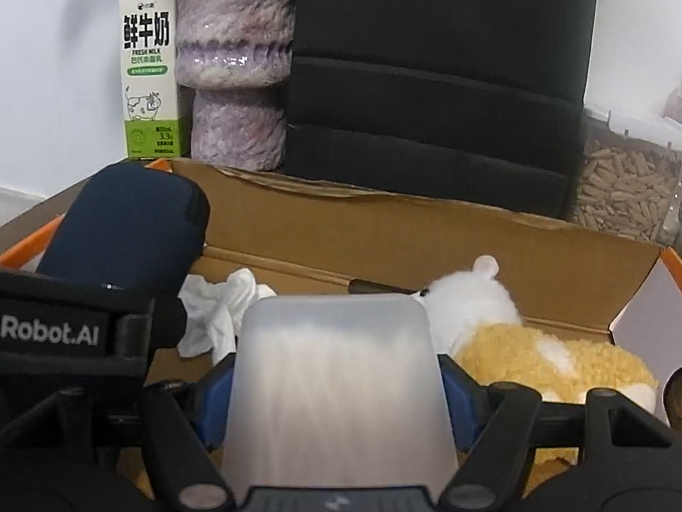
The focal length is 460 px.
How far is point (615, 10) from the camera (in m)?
0.355
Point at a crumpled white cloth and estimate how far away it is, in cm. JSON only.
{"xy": [221, 309], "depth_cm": 22.7}
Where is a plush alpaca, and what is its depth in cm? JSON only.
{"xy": [540, 352], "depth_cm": 16.2}
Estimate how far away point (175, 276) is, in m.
0.158
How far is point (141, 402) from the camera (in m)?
0.083
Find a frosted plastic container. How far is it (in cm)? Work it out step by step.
Position in the image: (338, 375)
Opposite edges: (230, 396), (444, 395)
Apparent size = √((444 - 230)² + (396 - 395)²) = 214 px
Physical size ≈ 5.4 cm
Depth = focal length · physical size / apparent size = 460 · 5.4 / 214 = 11.6 cm
